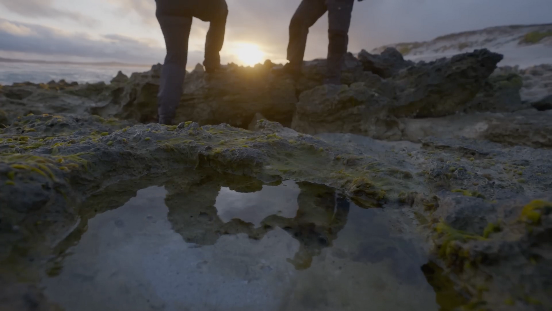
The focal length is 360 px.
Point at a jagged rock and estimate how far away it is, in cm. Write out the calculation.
Location: (406, 101)
Edges: (292, 124), (501, 58)
Apparent span = √((501 − 292)² + (124 − 58)²) = 219 px
Real span ≈ 170.0 cm
Depth = focal length × real span / apparent span = 360 × 170.0 / 219 = 279.5 cm
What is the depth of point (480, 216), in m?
1.003
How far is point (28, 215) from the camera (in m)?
0.980
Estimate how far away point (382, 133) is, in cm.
264.5
